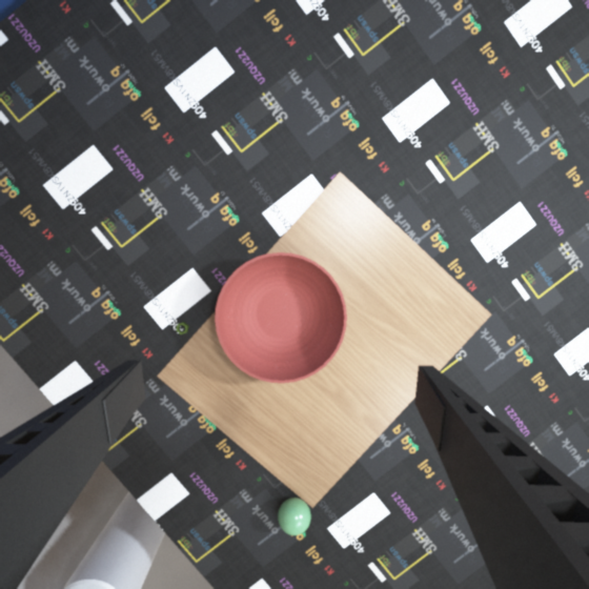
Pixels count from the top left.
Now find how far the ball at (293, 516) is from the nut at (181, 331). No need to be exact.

I'd say 0.26 metres.

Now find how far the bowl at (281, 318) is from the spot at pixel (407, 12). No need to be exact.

I'd say 0.39 metres.

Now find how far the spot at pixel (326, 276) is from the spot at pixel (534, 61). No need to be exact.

I'd say 0.36 metres.

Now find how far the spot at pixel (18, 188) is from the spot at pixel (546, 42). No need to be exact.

I'd say 0.65 metres.

